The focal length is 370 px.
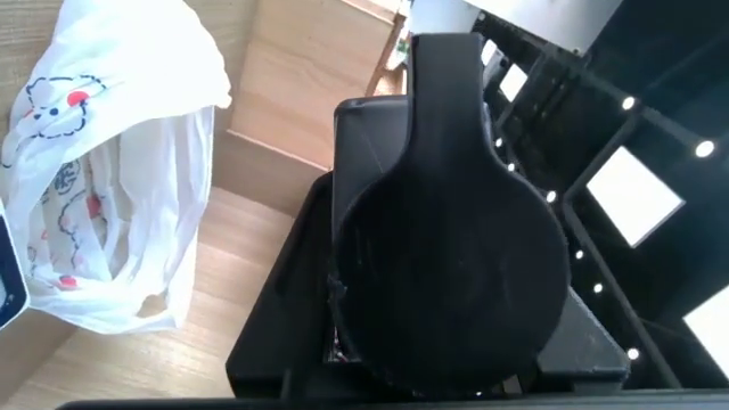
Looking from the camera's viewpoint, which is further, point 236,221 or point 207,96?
point 236,221

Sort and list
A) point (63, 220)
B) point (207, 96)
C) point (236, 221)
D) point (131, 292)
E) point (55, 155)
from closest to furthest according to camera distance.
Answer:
point (55, 155) < point (207, 96) < point (63, 220) < point (131, 292) < point (236, 221)

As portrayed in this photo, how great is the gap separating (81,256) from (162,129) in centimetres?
17.7

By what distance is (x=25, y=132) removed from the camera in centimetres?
26.7

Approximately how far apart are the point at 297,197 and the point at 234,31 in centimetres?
36.1

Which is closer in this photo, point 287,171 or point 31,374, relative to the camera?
point 31,374

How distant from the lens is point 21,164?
0.265 meters

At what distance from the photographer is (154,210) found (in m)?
0.484

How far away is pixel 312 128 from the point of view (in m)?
0.786

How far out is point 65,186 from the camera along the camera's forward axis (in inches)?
14.42

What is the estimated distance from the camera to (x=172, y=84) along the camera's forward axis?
306mm

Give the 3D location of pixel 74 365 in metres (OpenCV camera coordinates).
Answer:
(-0.366, 0.204, 0.468)

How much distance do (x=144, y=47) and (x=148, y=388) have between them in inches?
16.59

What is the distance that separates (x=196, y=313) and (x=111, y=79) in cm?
41.4

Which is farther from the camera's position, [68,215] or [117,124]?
[68,215]

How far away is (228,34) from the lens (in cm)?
61.0

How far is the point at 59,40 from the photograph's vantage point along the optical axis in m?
0.262

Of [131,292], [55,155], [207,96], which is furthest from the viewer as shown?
[131,292]

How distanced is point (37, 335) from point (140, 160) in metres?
0.229

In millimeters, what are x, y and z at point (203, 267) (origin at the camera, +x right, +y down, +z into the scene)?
(-287, 113, 668)

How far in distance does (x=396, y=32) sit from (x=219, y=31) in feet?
1.034

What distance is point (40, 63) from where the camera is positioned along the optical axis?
26.5 centimetres

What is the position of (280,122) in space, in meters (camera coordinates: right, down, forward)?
(-0.173, -0.172, 0.783)
